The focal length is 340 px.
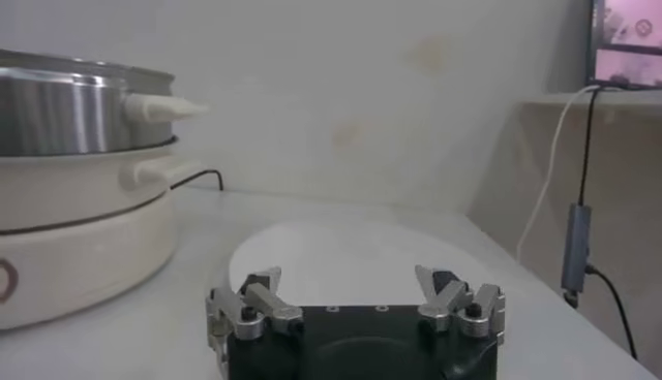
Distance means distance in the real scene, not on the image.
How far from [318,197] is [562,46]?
0.60 meters

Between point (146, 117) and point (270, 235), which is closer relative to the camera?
point (146, 117)

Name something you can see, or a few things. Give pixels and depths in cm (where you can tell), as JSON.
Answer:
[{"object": "plate", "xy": [341, 248], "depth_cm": 49.7}, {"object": "power cord", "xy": [210, 171]}, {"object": "steamer", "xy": [71, 104], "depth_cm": 26.7}]

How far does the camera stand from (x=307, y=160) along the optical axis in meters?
0.74

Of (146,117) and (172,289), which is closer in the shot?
(146,117)

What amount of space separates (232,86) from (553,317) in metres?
0.67

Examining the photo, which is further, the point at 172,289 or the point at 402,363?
the point at 172,289

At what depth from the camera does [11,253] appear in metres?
0.26

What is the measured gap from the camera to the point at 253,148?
0.73 metres

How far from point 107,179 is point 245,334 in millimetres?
236

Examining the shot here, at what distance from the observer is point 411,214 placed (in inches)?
28.29

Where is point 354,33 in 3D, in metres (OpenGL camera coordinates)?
(0.042, 0.328, -0.684)

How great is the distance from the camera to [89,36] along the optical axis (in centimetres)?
67.4

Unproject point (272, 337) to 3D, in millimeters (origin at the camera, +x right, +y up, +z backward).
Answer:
(-26, -60, -145)

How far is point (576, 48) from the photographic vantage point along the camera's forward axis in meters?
0.70

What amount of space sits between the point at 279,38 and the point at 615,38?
0.65 meters

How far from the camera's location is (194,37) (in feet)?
2.23

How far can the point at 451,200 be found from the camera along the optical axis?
770mm
